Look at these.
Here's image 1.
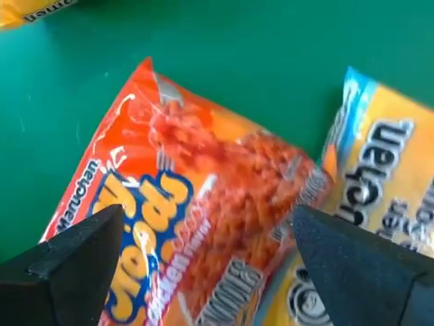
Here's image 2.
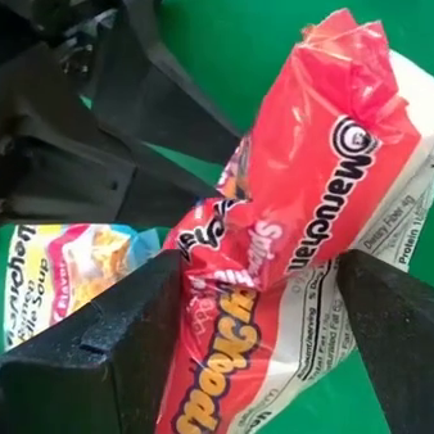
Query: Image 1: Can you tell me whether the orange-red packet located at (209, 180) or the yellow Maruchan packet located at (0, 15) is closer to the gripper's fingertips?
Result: orange-red packet
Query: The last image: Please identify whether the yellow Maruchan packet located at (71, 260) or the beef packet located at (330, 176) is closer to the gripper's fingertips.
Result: beef packet
